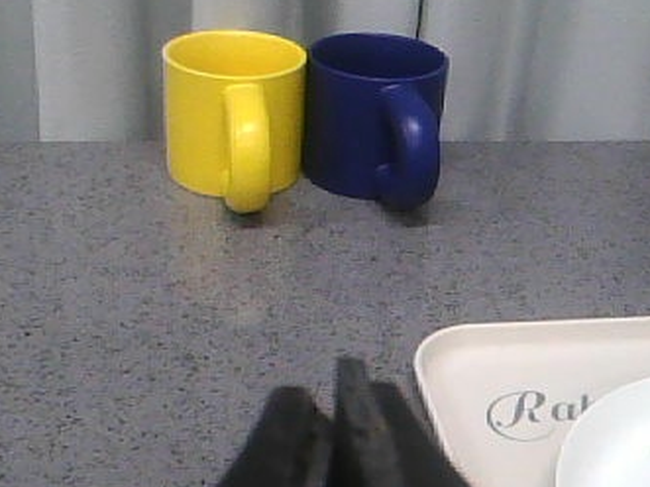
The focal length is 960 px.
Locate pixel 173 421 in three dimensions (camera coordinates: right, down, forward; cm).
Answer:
(-6.4, 7.6, 41.2)

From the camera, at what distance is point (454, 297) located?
508 millimetres

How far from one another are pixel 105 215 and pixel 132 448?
0.20 metres

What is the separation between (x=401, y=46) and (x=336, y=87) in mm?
77

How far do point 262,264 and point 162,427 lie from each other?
14.0 cm

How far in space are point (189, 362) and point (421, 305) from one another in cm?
12.6

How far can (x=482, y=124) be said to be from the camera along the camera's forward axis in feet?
2.28

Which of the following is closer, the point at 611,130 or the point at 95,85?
the point at 95,85

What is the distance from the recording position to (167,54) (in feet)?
1.91

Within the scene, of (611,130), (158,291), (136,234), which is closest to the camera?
(158,291)

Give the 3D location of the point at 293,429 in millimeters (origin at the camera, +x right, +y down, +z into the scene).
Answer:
(-3, 20, 106)

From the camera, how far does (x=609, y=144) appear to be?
0.70 meters

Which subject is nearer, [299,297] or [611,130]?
[299,297]

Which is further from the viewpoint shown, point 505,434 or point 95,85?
point 95,85

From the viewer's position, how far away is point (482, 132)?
698 mm

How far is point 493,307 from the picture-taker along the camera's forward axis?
501 millimetres

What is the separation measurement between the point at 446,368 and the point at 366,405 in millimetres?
346

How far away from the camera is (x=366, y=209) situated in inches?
23.27

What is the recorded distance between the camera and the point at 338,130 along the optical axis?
58.4 cm

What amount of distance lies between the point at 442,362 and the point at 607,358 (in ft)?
0.27

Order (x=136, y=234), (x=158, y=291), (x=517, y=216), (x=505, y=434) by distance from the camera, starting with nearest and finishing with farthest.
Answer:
(x=505, y=434)
(x=158, y=291)
(x=136, y=234)
(x=517, y=216)

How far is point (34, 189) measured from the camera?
591 mm

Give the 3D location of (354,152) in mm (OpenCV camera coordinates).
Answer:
(18, -56, 586)
